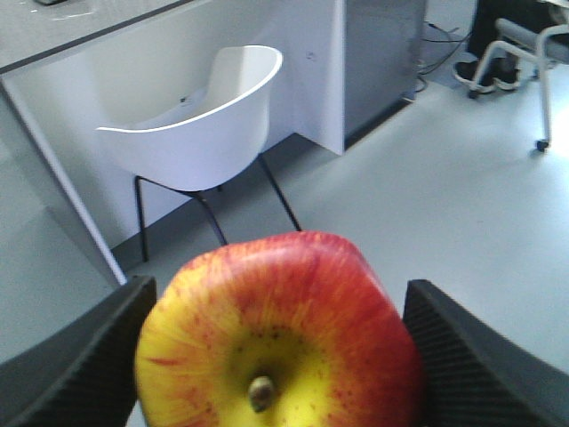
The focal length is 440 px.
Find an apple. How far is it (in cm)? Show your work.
Position in the image: (276, 331)
Opposite edges: (141, 329), (405, 329)
Size in pixels = 405 − 141 = 264 px
Real size ≈ 6.1 cm
Distance from the camera = focal length × real size / size in pixels = 440 × 6.1 / 264 = 10.2 cm
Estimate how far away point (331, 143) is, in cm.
214.0
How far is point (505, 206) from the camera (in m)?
1.797
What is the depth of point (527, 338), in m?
1.394
